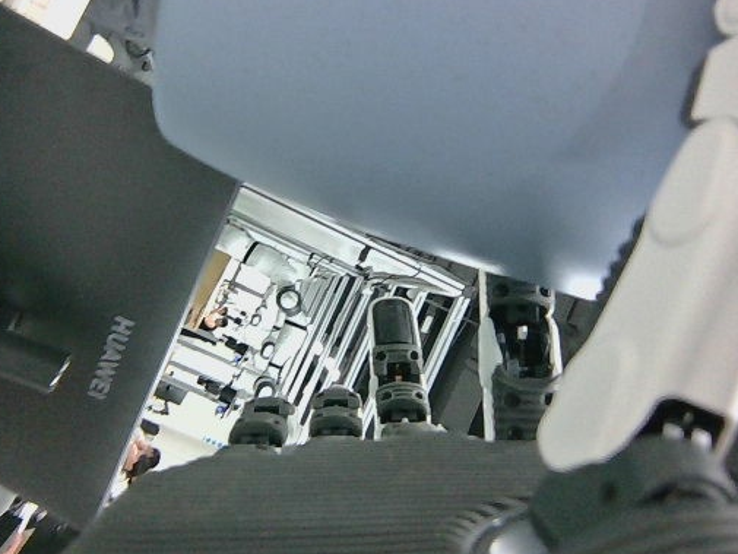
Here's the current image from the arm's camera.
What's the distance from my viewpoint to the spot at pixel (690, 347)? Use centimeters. Approximately 7.1 centimetres.
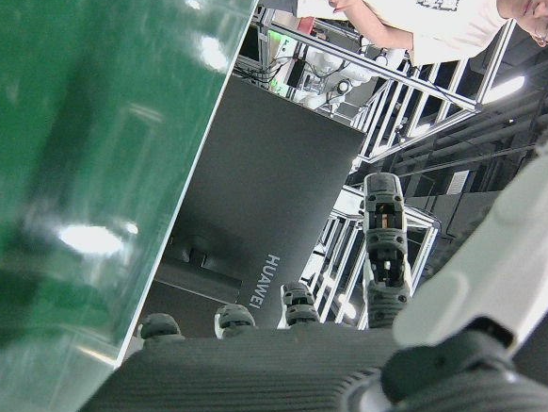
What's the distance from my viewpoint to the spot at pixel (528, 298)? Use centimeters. Approximately 7.1 centimetres.
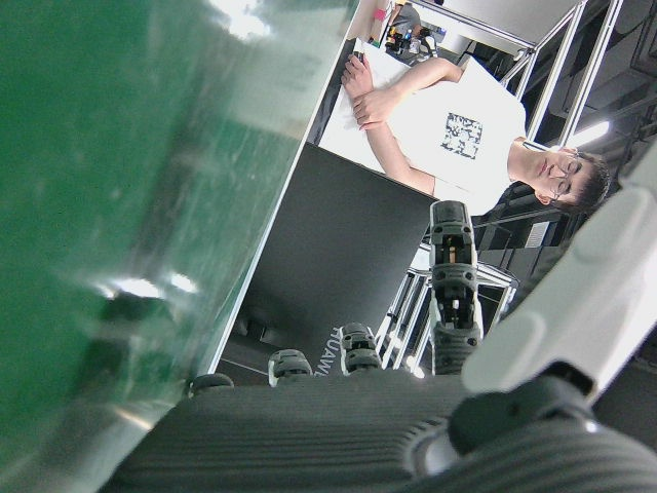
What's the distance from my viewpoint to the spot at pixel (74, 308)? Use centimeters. Approximately 7.9 centimetres.
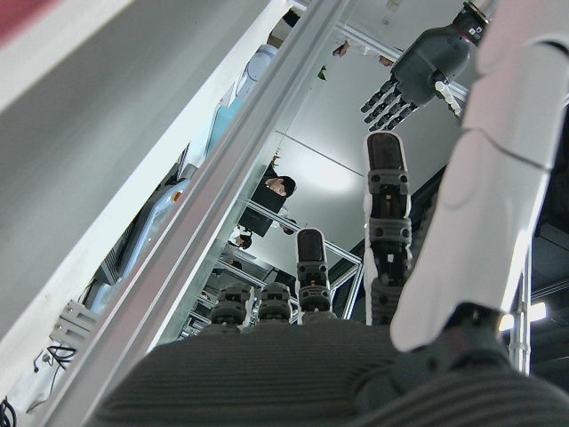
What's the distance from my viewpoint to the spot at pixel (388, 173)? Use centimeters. Approximately 18.2 centimetres.
